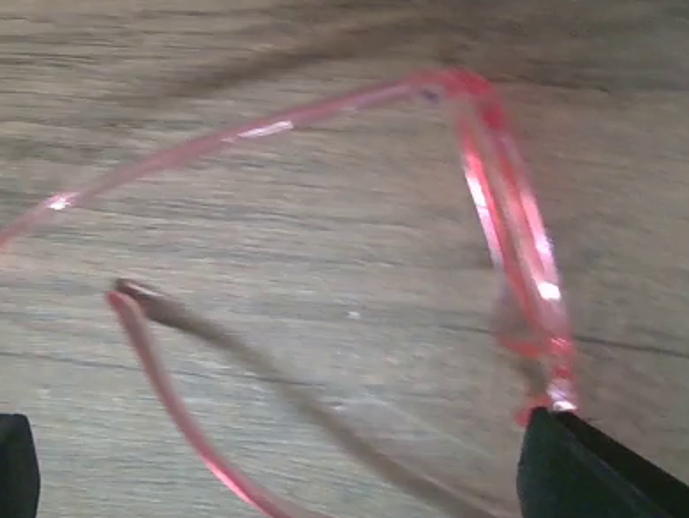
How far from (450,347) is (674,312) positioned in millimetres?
55

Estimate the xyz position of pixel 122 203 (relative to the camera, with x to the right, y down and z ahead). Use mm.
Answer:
(-59, -15, 176)

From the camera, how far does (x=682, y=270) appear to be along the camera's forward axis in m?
0.178

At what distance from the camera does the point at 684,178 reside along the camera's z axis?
6.73 inches

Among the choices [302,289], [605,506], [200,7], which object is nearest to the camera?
[605,506]

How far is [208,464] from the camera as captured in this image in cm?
20.0

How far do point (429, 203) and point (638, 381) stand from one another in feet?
0.236

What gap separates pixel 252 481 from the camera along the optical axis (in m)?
0.202

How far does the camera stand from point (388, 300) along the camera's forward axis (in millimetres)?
183

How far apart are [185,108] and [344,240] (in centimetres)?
5.2

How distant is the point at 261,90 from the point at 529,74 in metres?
0.064

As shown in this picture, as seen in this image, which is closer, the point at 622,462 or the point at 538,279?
the point at 622,462

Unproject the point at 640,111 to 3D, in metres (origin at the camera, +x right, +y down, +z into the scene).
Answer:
(0.069, -0.035, 0.166)

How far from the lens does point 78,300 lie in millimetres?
185

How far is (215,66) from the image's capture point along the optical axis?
16.4 centimetres

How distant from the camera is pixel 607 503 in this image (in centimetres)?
8.1

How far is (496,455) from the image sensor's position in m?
0.196

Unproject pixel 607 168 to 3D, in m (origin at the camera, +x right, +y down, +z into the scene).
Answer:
(0.062, -0.022, 0.171)

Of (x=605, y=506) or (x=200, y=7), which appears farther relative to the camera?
(x=200, y=7)

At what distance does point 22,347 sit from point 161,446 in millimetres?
49

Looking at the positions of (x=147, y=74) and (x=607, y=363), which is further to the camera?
(x=607, y=363)

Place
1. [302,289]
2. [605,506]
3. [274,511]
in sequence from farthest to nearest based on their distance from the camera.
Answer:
[274,511]
[302,289]
[605,506]

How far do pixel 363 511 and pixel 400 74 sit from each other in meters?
0.123
